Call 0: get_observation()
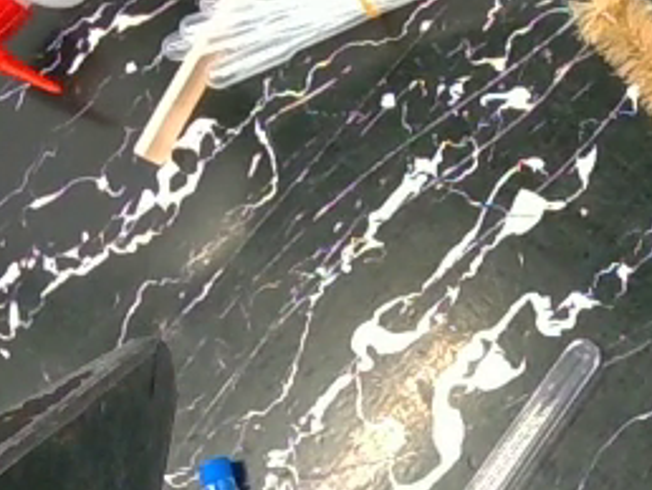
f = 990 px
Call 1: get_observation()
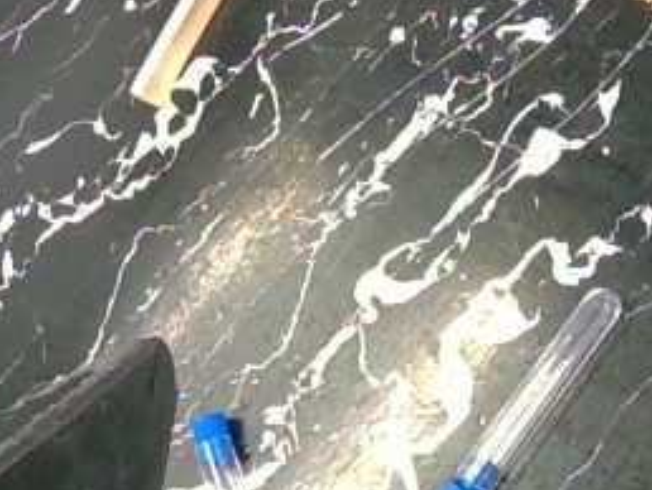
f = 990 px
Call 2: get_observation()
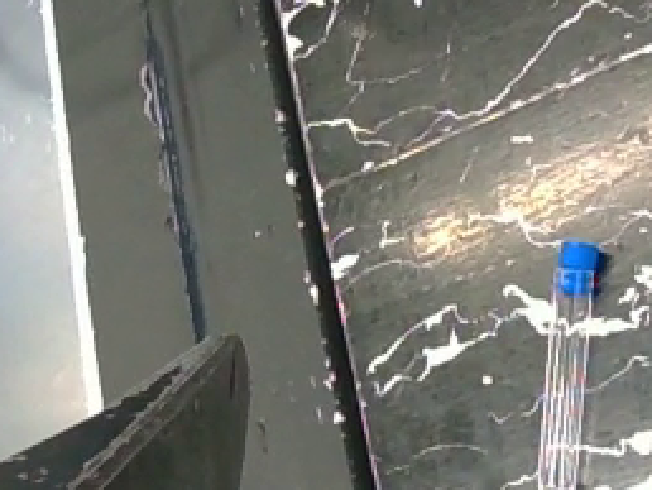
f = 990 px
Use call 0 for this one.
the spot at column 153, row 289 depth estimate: 17.2 inches.
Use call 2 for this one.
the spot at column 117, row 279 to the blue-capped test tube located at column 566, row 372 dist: 8.6 inches.
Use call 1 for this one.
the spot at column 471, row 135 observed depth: 14.1 inches.
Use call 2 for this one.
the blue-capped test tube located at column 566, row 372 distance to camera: 12.8 inches.
